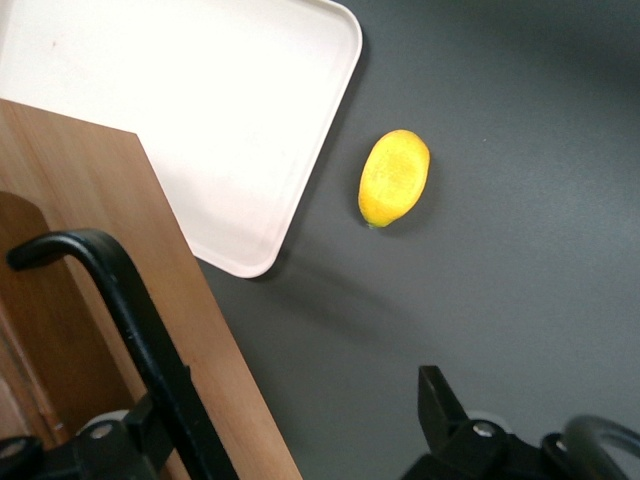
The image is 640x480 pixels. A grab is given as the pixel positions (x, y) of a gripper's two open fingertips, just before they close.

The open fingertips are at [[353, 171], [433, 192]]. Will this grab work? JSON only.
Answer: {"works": true}

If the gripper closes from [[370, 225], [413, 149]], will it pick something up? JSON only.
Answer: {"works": false, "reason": "finger_hits_object"}

